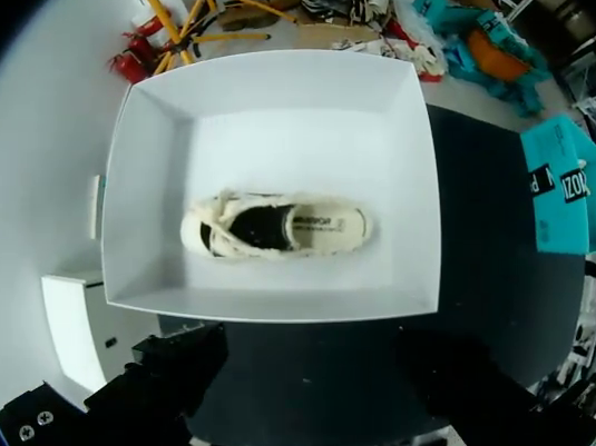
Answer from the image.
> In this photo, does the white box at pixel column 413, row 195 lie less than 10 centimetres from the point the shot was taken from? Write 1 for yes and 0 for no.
0
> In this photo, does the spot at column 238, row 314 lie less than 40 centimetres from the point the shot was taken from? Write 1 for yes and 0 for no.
1
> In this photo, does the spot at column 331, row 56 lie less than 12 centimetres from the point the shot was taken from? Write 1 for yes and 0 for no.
0
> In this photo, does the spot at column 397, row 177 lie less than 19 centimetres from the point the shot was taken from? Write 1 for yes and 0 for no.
0
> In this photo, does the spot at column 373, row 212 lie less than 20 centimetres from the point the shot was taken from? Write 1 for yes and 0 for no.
0
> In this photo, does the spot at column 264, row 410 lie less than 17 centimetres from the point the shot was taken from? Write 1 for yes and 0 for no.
0
